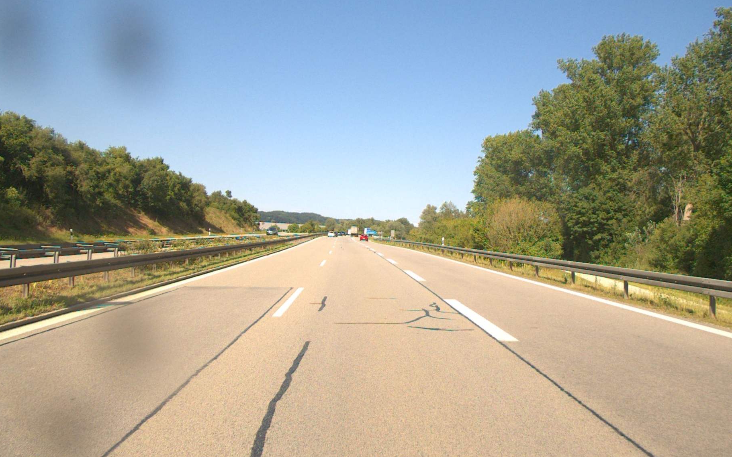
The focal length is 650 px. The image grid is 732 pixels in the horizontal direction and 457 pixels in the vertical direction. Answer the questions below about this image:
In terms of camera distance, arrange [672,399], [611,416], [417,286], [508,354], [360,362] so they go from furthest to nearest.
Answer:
[417,286] → [508,354] → [360,362] → [672,399] → [611,416]

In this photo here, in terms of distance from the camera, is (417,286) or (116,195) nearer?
(417,286)

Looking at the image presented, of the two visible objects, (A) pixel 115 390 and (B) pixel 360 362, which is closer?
(A) pixel 115 390

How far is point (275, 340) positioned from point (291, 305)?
4577 millimetres

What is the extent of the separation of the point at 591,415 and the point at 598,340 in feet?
14.0

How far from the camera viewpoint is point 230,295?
1550 cm

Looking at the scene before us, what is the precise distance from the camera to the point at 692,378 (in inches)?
278

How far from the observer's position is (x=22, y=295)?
483 inches

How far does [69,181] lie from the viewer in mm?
63509

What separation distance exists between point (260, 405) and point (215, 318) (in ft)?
19.8

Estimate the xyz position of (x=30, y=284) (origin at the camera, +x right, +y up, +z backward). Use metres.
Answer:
(-5.97, -0.95, -11.57)

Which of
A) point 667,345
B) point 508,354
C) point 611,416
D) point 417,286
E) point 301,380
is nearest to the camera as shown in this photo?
point 611,416

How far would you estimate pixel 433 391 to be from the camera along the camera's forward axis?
21.1 ft

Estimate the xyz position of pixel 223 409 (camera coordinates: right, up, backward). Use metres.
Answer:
(-1.25, -1.51, -5.69)

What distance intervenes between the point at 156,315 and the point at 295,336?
11.9ft

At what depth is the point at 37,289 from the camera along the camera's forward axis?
12993mm

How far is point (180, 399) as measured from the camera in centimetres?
593

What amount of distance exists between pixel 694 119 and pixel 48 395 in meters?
84.1

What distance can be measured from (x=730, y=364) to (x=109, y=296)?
11.8 meters

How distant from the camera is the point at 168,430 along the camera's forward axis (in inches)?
197

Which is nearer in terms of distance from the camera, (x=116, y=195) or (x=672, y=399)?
(x=672, y=399)

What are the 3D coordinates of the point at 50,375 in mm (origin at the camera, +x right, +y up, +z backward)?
(-3385, -1500, -6957)

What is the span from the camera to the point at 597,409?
573 centimetres
